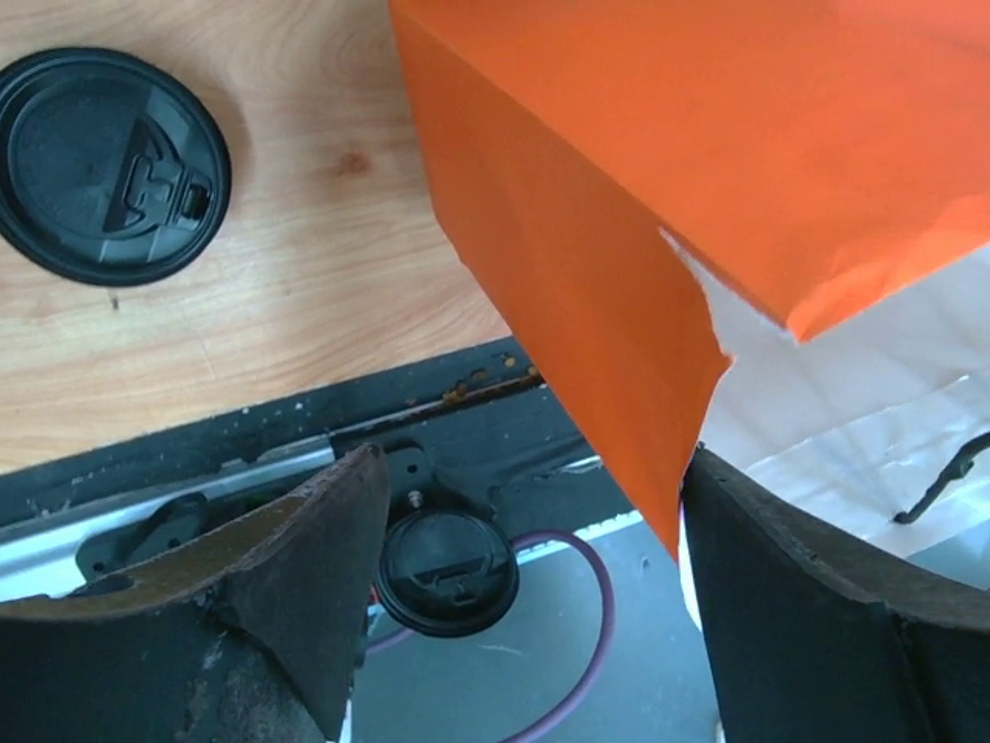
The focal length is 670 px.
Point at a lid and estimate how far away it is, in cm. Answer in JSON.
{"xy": [98, 169], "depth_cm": 27.4}
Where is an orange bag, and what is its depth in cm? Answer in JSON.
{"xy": [777, 150], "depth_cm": 13.8}
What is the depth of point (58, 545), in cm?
37.1
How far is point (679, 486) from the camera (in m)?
0.147
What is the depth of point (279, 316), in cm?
36.4
